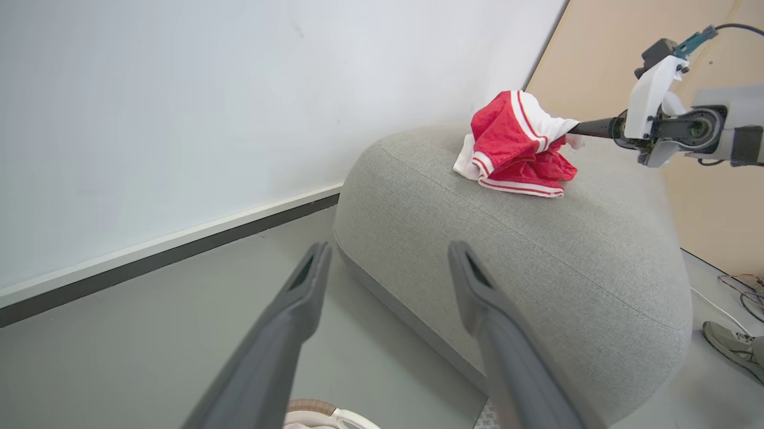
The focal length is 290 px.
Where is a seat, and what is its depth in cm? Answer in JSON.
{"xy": [538, 256], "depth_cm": 37.5}
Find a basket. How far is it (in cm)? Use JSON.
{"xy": [310, 408], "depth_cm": 31.5}
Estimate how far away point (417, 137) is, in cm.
50.9
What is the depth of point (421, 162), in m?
0.46
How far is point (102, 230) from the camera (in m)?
0.45
